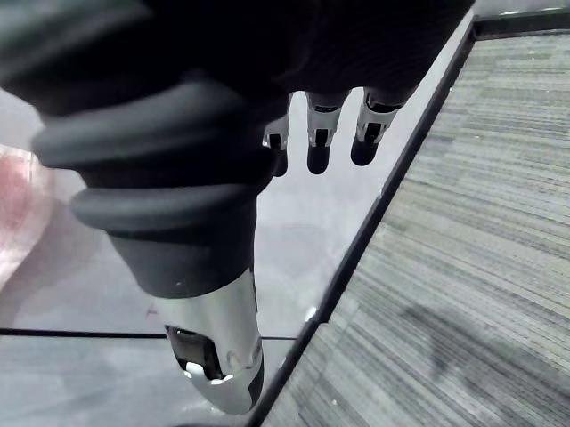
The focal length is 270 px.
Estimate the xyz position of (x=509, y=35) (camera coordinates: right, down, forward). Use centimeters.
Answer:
(53.1, -43.1, 59.8)

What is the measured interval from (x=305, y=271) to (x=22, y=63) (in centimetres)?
57.5

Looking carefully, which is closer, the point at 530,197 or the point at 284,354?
the point at 530,197

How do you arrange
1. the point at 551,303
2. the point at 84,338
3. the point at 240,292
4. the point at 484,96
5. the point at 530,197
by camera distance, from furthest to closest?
1. the point at 484,96
2. the point at 530,197
3. the point at 551,303
4. the point at 84,338
5. the point at 240,292

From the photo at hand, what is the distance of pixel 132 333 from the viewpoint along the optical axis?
0.39 m

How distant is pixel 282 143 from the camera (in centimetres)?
14.5

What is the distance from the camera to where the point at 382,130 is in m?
0.14

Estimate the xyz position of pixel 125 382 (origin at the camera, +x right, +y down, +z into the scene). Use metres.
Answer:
(-0.234, 0.245, 0.412)

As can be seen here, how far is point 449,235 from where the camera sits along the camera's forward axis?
1.854ft

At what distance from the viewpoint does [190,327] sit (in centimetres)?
6.4

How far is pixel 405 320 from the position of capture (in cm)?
56.4

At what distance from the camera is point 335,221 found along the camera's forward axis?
588 mm

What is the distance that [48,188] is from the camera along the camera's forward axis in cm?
27.1

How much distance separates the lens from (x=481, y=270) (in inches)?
19.99

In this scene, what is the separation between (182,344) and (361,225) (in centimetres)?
63.0

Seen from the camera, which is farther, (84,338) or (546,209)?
(546,209)

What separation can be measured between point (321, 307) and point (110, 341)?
0.46 meters

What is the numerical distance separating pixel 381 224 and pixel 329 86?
0.65 m

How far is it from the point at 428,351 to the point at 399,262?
18.5 cm

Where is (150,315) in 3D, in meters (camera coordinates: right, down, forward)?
(-0.187, 0.135, 0.396)

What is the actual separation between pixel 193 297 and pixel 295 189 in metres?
0.43

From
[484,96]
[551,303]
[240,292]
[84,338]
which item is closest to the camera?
[240,292]

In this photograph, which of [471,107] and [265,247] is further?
[471,107]
